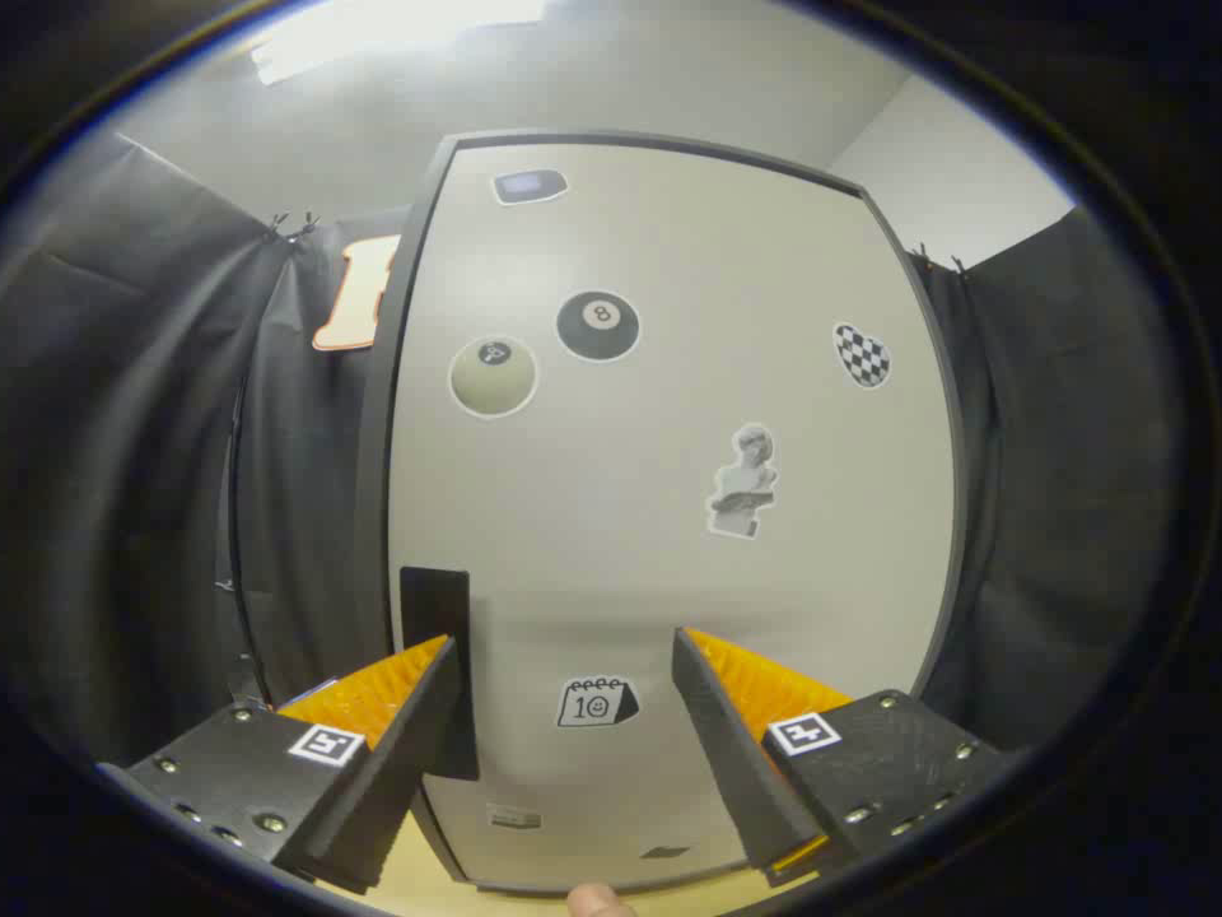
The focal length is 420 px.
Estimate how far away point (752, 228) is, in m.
0.19
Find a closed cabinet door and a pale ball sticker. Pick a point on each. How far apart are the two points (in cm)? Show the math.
Closed cabinet door: pixel (660, 510), depth ≈ 17.2 cm
Pale ball sticker: pixel (494, 376), depth ≈ 17.5 cm
Gap in the image plane ≈ 9.7 cm
Depth gap = 17.5 - 17.2 = 0.3 cm
Distance = √(gap in the image plane² + depth gap²) = √(9.7² + 0.3²) = 9.7 cm
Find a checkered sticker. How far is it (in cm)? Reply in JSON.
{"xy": [862, 355], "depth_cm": 18.8}
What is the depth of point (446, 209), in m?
0.18
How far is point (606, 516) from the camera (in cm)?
17.1
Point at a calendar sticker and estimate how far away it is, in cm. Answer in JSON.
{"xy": [598, 702], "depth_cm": 16.0}
